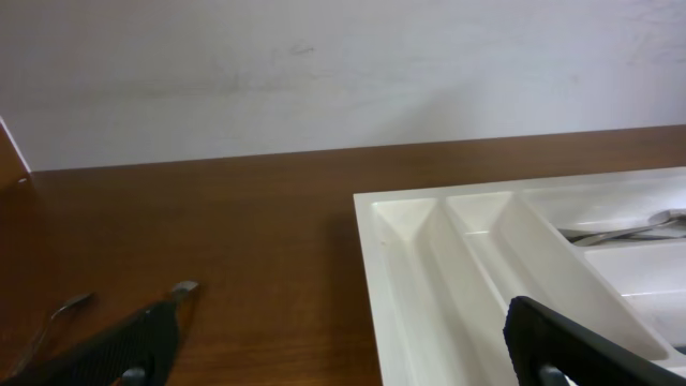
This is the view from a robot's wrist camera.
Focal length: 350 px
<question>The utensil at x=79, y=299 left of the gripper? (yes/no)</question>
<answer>Yes</answer>
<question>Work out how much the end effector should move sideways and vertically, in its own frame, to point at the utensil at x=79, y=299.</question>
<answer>Left 256 mm / down 167 mm</answer>
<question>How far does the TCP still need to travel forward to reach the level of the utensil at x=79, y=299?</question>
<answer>About 183 mm</answer>
